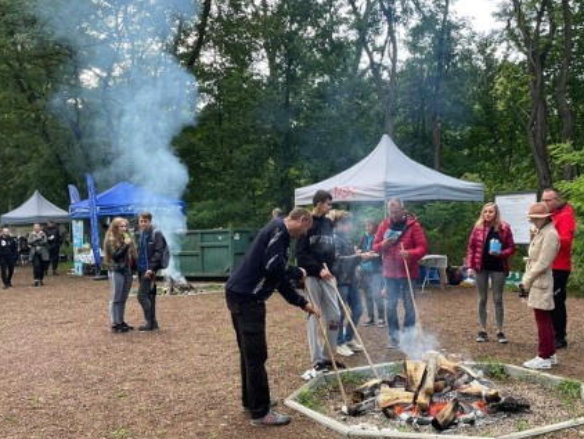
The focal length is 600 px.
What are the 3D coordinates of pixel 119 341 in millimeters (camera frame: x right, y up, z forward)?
(-2476, -1766, 8746)

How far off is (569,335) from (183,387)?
4987mm

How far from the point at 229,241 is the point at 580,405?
12.3 meters

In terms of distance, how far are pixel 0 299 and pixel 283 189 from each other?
10830 millimetres

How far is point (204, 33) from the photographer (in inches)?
956

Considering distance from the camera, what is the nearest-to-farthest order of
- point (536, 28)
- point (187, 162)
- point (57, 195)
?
point (536, 28) → point (187, 162) → point (57, 195)

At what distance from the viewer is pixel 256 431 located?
4.59m

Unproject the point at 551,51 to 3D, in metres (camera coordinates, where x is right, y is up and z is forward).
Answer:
(9.37, 6.03, 21.39)

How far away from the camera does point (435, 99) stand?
2325 centimetres

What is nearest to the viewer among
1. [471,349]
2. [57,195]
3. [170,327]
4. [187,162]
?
[471,349]

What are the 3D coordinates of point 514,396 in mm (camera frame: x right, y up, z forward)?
(1977, -1577, 5129)

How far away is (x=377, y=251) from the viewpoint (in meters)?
7.70

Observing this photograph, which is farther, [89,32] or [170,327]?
[89,32]

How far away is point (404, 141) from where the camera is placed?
77.2 ft

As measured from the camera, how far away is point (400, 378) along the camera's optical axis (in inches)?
215

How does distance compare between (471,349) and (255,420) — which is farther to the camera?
(471,349)

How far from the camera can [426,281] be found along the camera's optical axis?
13.5 metres

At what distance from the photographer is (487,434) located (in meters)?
4.27

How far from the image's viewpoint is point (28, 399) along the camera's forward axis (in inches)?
233

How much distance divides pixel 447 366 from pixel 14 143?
2536 cm

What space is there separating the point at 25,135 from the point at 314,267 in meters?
23.5

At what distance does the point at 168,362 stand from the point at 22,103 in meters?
21.5

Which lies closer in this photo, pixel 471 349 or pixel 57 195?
pixel 471 349
